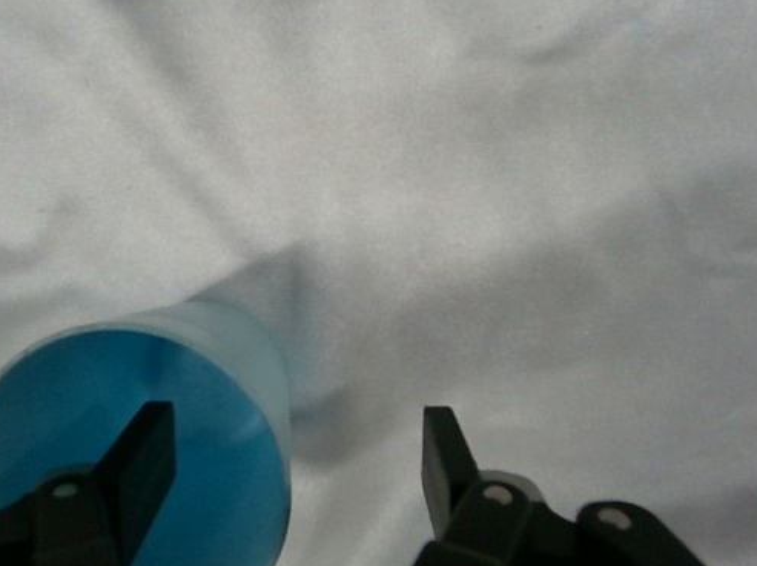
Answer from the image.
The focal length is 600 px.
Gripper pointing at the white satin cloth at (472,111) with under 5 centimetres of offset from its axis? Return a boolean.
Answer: False
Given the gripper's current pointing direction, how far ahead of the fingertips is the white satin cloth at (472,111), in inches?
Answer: 2.0
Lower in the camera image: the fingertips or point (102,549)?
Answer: Point (102,549)
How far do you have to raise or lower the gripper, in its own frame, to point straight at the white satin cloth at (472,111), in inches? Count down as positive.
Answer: -3.8
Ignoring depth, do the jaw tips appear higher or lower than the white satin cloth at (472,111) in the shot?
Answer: Lower
